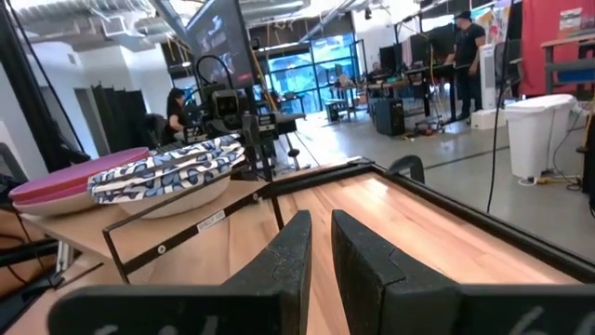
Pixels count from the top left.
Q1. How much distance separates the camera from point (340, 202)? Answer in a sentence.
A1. The depth at point (340, 202) is 0.66m.

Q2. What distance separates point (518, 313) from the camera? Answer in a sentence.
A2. Point (518, 313) lies at roughly 0.04m from the camera.

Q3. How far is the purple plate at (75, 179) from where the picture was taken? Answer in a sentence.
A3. The distance from the camera to the purple plate at (75, 179) is 0.40m.

